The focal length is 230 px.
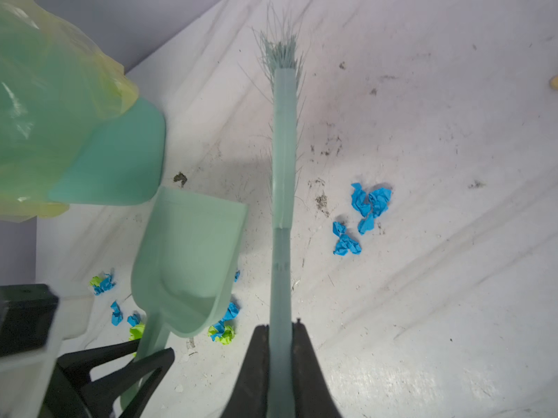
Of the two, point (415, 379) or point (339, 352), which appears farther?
point (339, 352)

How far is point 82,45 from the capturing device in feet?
0.978

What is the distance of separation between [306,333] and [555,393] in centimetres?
26.6

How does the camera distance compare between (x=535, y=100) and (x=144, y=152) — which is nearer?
(x=535, y=100)

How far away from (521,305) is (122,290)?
0.565 meters

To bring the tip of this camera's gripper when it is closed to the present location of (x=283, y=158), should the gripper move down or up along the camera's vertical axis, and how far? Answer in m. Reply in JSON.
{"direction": "up", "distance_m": 0.068}

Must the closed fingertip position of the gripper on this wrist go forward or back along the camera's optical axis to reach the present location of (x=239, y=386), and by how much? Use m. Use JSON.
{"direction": "back", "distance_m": 0.030}

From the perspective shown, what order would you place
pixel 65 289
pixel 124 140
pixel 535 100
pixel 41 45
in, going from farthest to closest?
pixel 124 140, pixel 41 45, pixel 535 100, pixel 65 289

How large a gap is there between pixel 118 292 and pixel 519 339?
569mm

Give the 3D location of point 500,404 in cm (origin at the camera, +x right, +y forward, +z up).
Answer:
(19.5, 21.2, -16.1)

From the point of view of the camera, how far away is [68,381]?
180 millimetres

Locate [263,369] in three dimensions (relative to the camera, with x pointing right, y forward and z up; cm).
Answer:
(-0.5, 7.2, -4.5)

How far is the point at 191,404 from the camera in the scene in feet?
1.154

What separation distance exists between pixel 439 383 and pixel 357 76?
32.6 cm

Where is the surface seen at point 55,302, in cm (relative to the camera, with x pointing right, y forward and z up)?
(-14.3, 15.1, -5.6)

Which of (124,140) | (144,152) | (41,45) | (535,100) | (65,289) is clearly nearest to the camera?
(65,289)

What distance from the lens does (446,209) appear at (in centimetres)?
24.2

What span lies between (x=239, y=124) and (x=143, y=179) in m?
0.187

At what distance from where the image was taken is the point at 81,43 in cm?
29.9

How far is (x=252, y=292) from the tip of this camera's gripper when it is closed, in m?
0.242

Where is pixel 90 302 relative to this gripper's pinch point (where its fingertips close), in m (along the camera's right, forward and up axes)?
(-0.133, 0.073, -0.015)

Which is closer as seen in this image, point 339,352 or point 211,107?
point 339,352

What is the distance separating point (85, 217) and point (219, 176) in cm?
37.4

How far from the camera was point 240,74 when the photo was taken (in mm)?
372

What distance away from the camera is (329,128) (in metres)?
0.302

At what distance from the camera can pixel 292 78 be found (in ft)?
0.333

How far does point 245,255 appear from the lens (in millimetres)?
337
